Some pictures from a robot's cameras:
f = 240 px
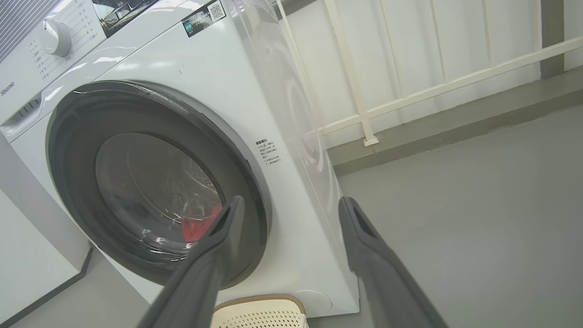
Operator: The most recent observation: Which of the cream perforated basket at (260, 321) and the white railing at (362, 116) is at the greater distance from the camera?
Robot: white railing
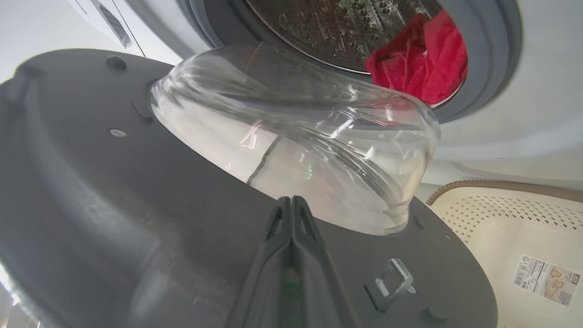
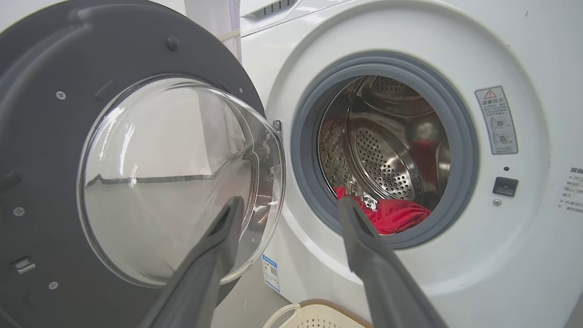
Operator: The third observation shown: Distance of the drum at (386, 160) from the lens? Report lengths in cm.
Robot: 76.4
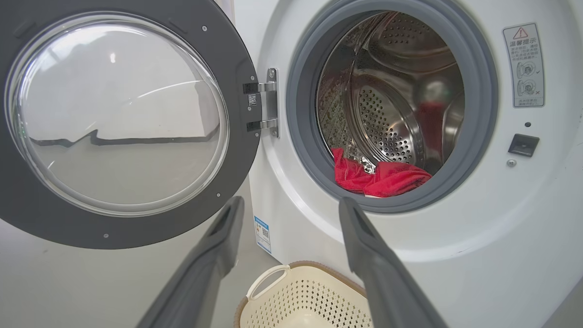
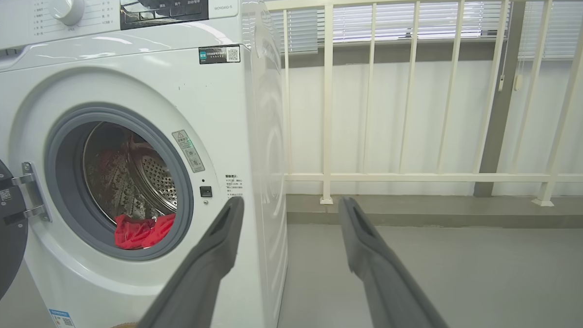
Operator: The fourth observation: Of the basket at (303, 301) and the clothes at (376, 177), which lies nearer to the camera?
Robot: clothes
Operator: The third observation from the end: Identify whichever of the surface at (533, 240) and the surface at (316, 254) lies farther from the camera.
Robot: surface at (316, 254)
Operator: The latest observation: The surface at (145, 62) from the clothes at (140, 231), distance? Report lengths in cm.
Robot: 39.0
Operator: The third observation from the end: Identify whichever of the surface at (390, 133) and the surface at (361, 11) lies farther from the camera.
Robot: surface at (390, 133)
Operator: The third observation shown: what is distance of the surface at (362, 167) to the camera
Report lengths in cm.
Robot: 83.0
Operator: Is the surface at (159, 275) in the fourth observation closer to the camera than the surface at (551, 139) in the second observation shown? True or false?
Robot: False
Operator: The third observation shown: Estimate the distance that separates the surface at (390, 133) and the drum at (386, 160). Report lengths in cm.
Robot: 8.8
